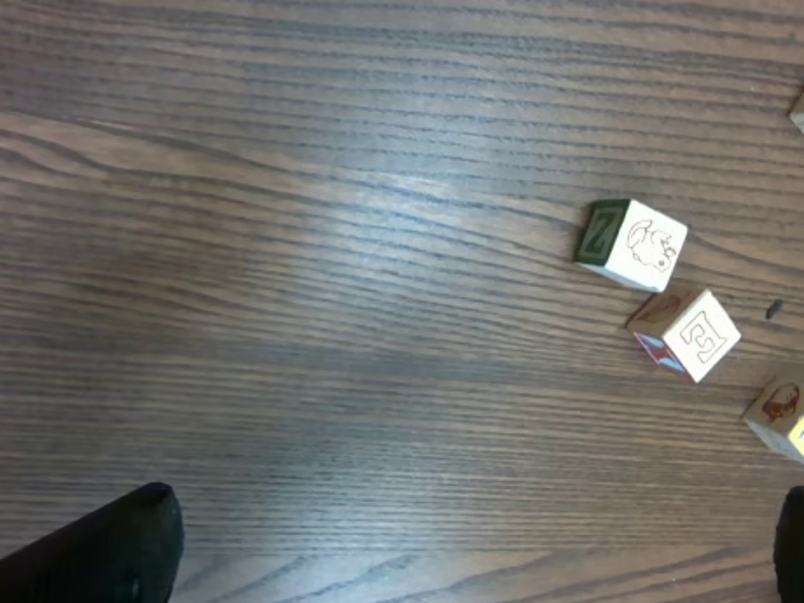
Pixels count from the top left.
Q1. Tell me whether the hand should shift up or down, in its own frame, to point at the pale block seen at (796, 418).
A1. down

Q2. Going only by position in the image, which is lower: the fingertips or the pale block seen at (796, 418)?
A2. the fingertips

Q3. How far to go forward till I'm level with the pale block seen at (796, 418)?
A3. around 15.3 cm

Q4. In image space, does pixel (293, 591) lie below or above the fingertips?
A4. below

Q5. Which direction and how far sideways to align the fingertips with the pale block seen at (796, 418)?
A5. 15.8 cm right

